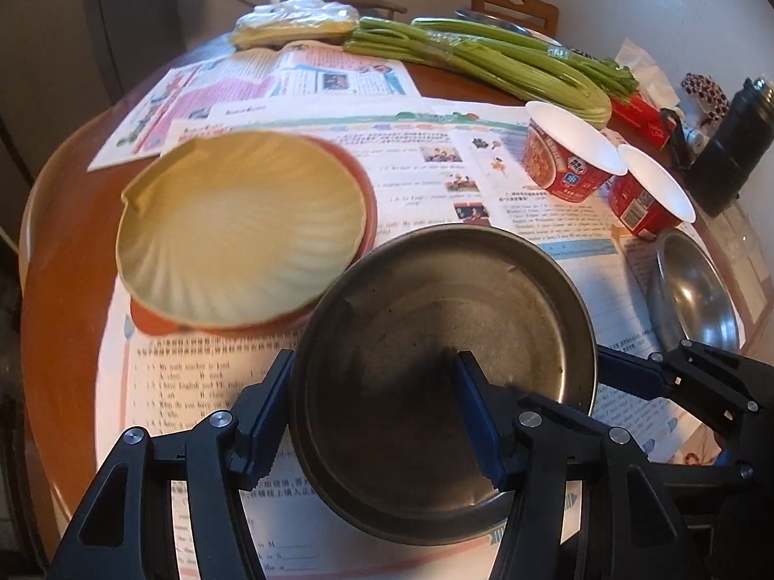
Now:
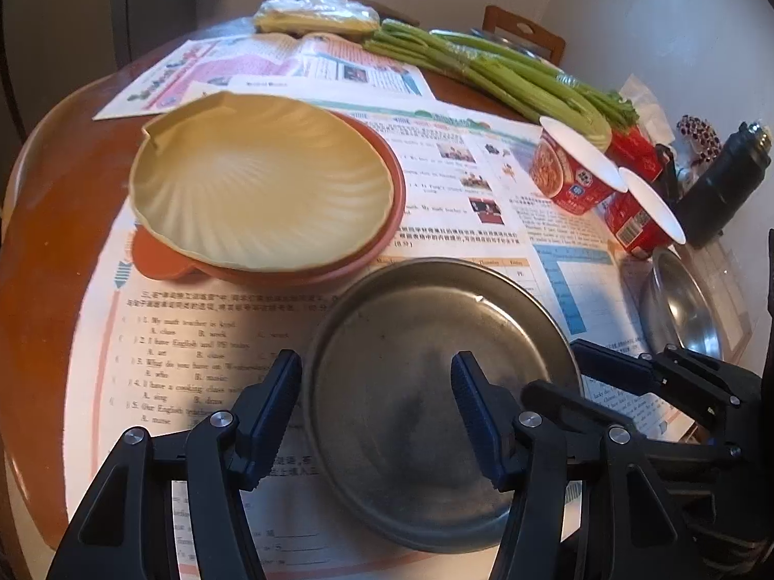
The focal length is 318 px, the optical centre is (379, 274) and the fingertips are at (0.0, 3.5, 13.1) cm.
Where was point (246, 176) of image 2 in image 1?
[225, 222]
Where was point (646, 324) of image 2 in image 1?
[654, 315]
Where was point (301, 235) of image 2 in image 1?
[280, 277]
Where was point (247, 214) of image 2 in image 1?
[228, 263]
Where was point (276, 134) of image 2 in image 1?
[250, 172]
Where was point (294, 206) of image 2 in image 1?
[271, 247]
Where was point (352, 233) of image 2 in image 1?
[326, 268]
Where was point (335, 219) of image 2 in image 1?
[310, 255]
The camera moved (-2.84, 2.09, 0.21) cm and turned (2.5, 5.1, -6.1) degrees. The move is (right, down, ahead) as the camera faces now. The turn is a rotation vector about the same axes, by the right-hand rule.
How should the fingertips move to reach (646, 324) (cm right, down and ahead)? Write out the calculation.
Match in image 1: (654, 315)
Lens distortion: too large to triangulate
Estimated depth ≈ 19.4 cm
Right of the camera ≈ 22.4 cm
Down from the camera ≈ 4.2 cm
Offset = (right, down, depth) - fingertips = (22.4, 4.2, 19.4) - (0.0, 3.5, 13.1) = (22.4, 0.7, 6.3) cm
Between the fingers? no
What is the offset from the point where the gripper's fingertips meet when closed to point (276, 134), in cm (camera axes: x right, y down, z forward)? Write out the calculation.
Match in image 1: (250, 172)
Lens distortion: significant, but it mostly cancels in the depth
Without the rotation = (250, 172) rotated by (-2.5, -5.1, 6.1) degrees = (229, 168)
Shift in x = 229 - 276 = -47 px
Pixels from centre = 229 - 379 = -150 px
Depth = (focal length · move right - pixels from centre · move ahead) / shift = (318 · (-2.84) - (-150) · 0.21) / (-47) = (-903.12 - (-31.5)) / (-47) = -871.62 / (-47) = 18.5 cm
Right of the camera ≈ -6.8 cm
Down from the camera ≈ -9.2 cm
Offset = (right, down, depth) - fingertips = (-6.8, -9.2, 18.5) - (0.0, 3.5, 13.1) = (-6.8, -12.7, 5.4) cm
Between the fingers? no
